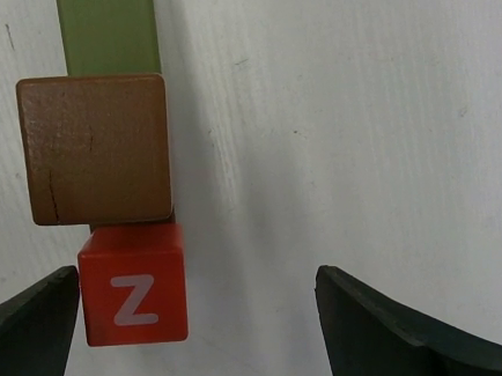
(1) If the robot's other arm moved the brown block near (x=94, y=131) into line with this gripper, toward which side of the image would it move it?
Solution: right
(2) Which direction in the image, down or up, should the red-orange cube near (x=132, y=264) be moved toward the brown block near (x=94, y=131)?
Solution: up
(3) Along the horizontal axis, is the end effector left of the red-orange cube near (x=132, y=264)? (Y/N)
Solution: N
